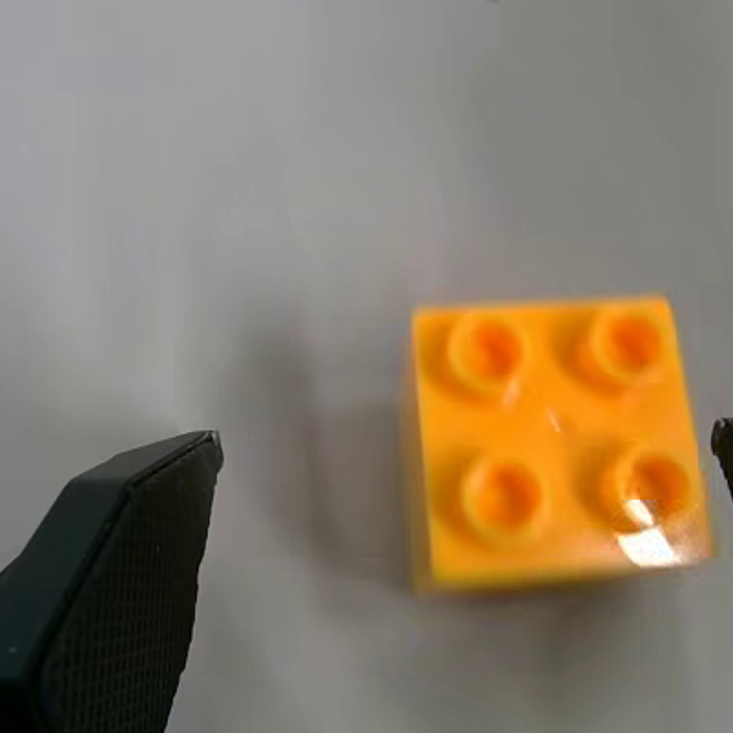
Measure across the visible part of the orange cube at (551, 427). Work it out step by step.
Physical size ~ 3.6 cm
Edges: (543, 302), (563, 582)
Size in the image = sqrt((563 - 543)**2 + (582 - 302)**2) = 281 px
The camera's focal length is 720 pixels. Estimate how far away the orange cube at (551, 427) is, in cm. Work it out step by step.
Depth = focal length * physical size / size in the image = 720 * 3.6 / 281 = 9.2 cm
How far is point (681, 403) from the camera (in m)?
0.092
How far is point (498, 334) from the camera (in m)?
0.093
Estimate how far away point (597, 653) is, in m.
0.102
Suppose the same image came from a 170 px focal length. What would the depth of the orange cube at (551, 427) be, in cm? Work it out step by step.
Depth = focal length * physical size / size in the image = 170 * 3.6 / 281 = 2.2 cm
